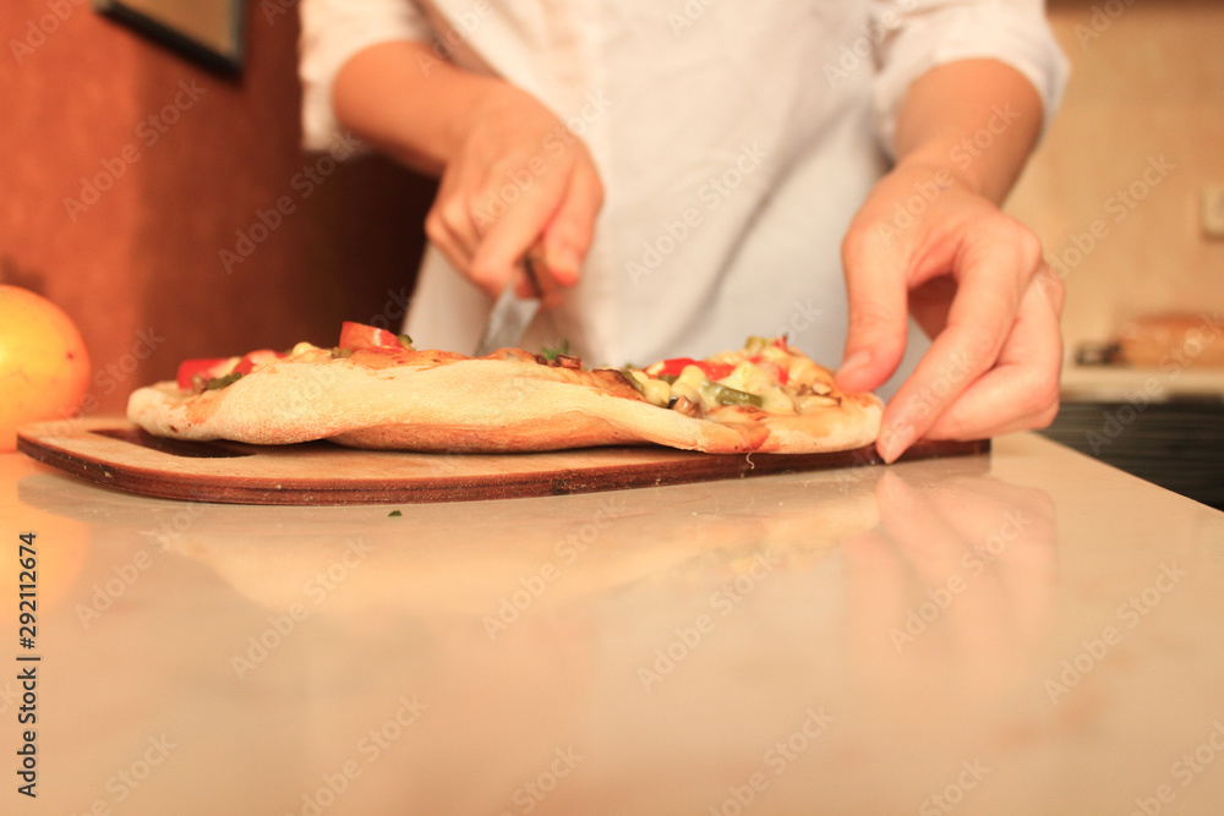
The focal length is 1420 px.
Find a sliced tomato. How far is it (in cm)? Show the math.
Position in the image: (700, 363)
Edge pixels: (660, 368), (735, 368)
Span in the image = 735 - 660 = 75 px
Physical span: about 3.0 cm
Depth = focal length * physical span / span in the image = 1420 * 3.0 / 75 = 56.8 cm
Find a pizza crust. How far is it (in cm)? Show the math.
Position in the image: (476, 412)
Edge pixels: (134, 400), (874, 425)
Span in the image = sqrt((874 - 134)^2 + (425 - 400)^2) = 740 px
Physical span: about 25.7 cm
Depth = focal length * physical span / span in the image = 1420 * 25.7 / 740 = 49.3 cm
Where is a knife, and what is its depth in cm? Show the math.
Position in the image: (511, 313)
Edge pixels: (482, 356), (534, 262)
Span in the image = sqrt((534 - 482)^2 + (356 - 262)^2) = 107 px
Physical span: about 5.3 cm
Depth = focal length * physical span / span in the image = 1420 * 5.3 / 107 = 70.3 cm
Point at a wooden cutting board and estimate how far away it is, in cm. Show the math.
Position in the image: (392, 471)
Edge pixels: (17, 442), (987, 449)
Span in the image = sqrt((987 - 17)^2 + (449 - 442)^2) = 970 px
Physical span: about 32.7 cm
Depth = focal length * physical span / span in the image = 1420 * 32.7 / 970 = 47.9 cm
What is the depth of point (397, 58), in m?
0.805
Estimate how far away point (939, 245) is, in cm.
58.1
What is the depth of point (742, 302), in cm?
81.6
